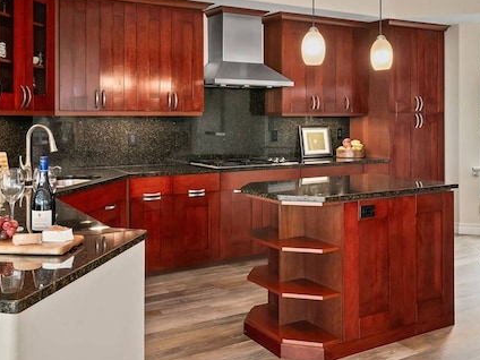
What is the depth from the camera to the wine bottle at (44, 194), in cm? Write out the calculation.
Edges: (42, 156), (42, 231)
Actual size across the line of sight ≈ 28.0 cm
Size in the image = 231 − 156 = 75 px
Focal length ≈ 540 px
Depth = focal length × actual size ÷ size in the image = 540 × 28.0 ÷ 75 = 201.6 cm
